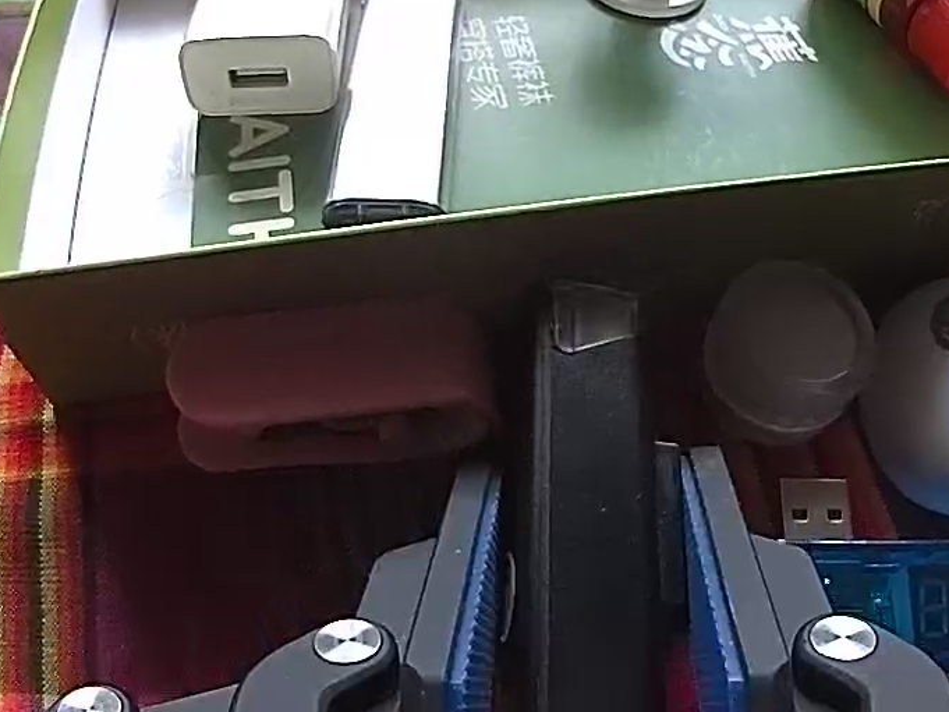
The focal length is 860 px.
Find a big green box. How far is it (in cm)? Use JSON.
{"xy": [585, 229], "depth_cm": 12.3}
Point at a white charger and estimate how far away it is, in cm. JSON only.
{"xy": [272, 27], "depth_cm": 15.8}
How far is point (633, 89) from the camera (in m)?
0.189
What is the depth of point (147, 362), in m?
0.122
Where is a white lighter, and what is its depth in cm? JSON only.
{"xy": [397, 89], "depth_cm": 16.6}
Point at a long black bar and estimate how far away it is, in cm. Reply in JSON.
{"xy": [592, 521], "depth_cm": 10.2}
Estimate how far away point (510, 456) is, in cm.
12.1
